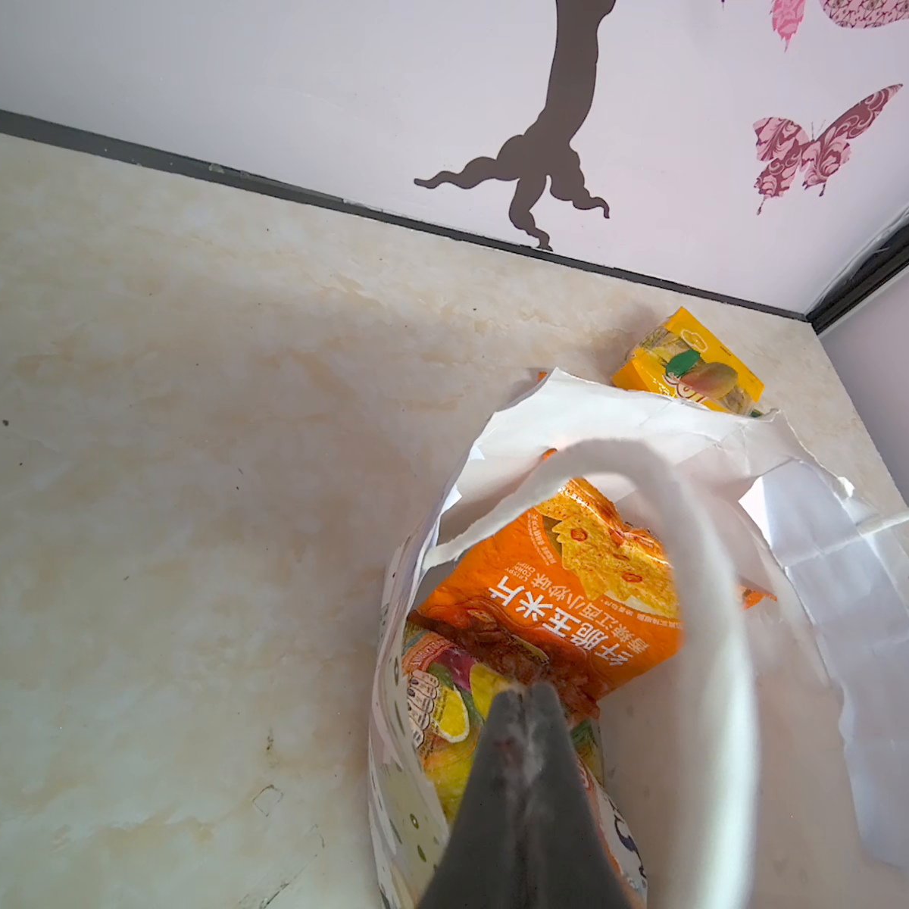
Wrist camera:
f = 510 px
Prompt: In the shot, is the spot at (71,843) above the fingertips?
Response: No.

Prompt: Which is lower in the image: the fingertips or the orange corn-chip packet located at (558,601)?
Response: In the image, the fingertips appear lower than the orange corn-chip packet located at (558,601).

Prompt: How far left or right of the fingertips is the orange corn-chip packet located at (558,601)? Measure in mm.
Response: Something like 24 mm right.

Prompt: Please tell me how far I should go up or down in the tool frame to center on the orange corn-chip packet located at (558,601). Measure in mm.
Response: You'd move 106 mm down.

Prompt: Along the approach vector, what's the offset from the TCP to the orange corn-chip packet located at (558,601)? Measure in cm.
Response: 14.1 cm more.

